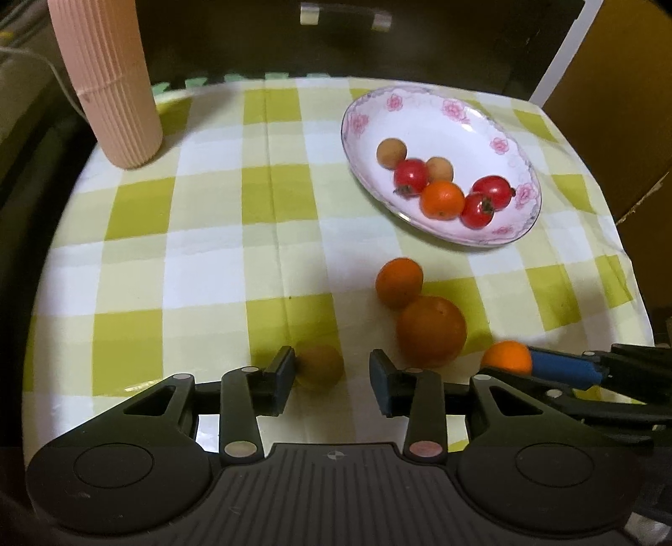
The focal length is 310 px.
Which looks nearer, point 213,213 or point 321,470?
point 321,470

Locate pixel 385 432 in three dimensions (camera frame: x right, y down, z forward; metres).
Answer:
(0.030, 0.089, 0.172)

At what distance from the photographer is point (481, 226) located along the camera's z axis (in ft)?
0.72

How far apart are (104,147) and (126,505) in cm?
25.8

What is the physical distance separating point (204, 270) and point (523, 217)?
24.6 cm

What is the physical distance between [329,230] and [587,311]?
0.25 m

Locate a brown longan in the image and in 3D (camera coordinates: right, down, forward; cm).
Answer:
(319, 368), at (-0.8, 4.3, 15.8)

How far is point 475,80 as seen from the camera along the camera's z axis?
306 mm

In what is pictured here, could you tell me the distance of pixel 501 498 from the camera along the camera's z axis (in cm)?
4.2

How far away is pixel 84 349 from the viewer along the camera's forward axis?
15.7 centimetres

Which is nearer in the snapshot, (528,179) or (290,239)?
(290,239)

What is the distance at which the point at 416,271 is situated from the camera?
189 millimetres

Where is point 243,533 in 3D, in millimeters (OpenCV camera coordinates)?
(-15, 40, 37)

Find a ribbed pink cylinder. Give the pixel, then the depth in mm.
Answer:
(105, 80), 132 mm

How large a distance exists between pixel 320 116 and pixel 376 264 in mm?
160

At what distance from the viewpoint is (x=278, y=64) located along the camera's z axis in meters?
0.28

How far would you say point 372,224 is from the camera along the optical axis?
230 mm

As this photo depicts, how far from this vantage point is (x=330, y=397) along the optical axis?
0.581 ft

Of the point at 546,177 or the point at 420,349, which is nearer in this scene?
the point at 420,349
